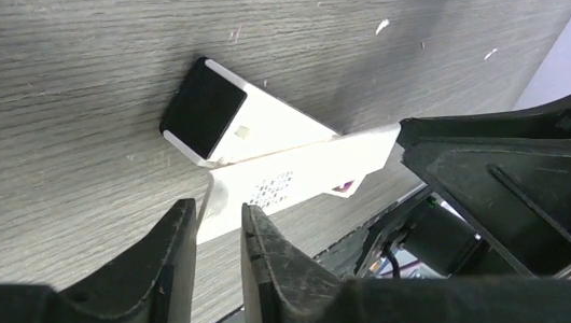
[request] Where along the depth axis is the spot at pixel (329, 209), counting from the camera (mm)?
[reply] 332mm, roughly.
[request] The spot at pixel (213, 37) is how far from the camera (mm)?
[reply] About 147mm.
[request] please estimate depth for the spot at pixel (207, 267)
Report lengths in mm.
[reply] Approximately 237mm.
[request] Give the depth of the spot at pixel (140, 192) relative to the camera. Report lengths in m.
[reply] I'd estimate 0.162m.
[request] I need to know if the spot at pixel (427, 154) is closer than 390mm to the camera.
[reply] yes
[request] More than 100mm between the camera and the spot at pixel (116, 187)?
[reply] yes
